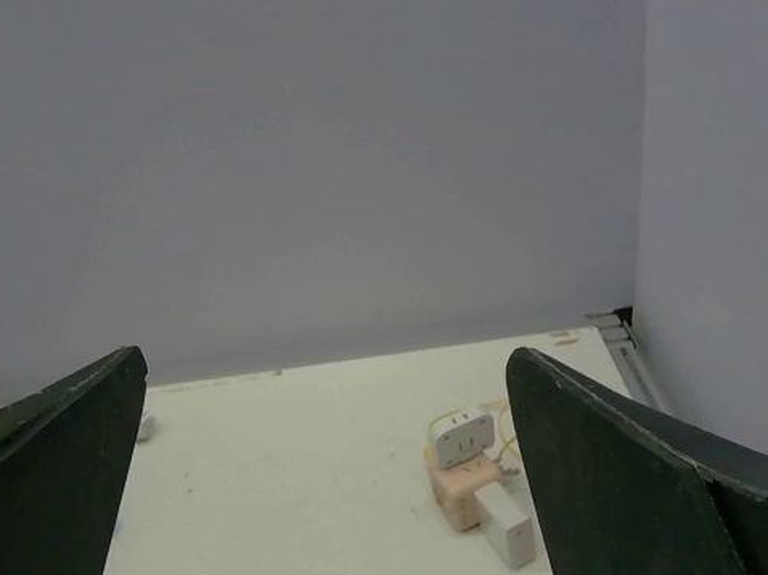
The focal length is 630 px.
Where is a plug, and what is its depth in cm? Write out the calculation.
Position in the image: (458, 434)
Edge pixels: (433, 447), (492, 423)
Span in the image = sqrt((492 - 433)^2 + (447 - 423)^2) = 64 px
Actual span: about 6.5 cm
Depth = focal length * actual span / span in the image = 630 * 6.5 / 64 = 64.0 cm
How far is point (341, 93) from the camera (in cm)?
74.8
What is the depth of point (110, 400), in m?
0.127
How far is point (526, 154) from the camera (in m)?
0.776
